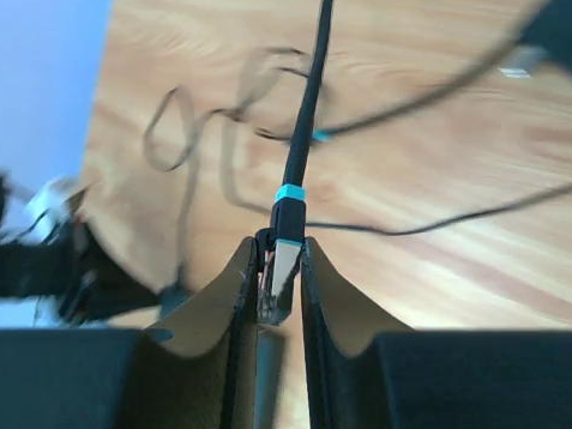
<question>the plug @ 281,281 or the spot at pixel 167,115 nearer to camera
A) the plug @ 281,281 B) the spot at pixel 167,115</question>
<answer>A</answer>
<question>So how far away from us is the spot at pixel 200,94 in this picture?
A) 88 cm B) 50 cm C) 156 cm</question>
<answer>B</answer>
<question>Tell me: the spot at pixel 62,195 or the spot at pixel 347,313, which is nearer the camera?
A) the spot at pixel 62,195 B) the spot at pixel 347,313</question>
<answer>B</answer>
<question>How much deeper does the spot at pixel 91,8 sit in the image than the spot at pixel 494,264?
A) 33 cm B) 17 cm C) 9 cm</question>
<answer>A</answer>
